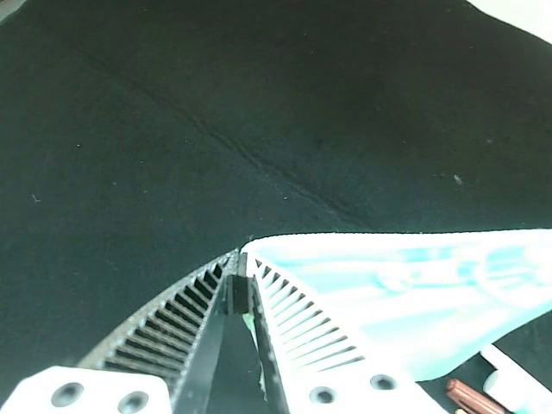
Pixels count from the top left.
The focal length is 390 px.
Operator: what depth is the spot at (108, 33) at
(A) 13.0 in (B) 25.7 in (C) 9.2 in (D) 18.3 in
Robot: A
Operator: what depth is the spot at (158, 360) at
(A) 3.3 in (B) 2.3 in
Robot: A
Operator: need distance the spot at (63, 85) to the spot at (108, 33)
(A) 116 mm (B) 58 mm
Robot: B
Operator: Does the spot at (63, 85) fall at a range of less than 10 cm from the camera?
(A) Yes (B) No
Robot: B
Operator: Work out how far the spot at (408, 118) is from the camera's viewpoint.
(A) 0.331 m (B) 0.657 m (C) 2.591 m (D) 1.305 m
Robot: A
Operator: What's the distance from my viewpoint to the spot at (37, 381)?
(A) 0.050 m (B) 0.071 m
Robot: B
